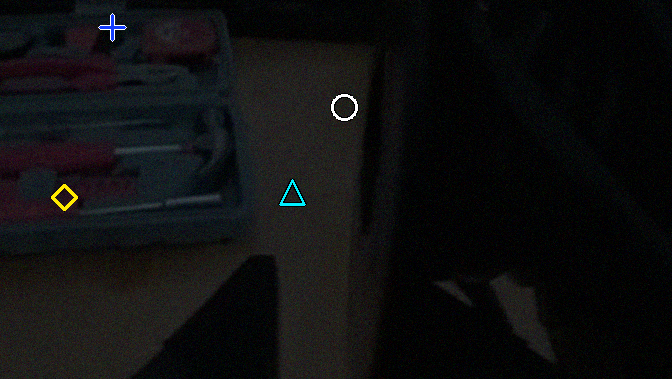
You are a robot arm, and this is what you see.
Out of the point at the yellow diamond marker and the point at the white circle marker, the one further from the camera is the point at the white circle marker.
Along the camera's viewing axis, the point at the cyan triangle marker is 45 cm out.
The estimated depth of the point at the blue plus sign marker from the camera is 56 cm.
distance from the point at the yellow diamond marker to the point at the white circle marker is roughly 22 cm
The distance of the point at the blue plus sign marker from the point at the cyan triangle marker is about 23 cm.
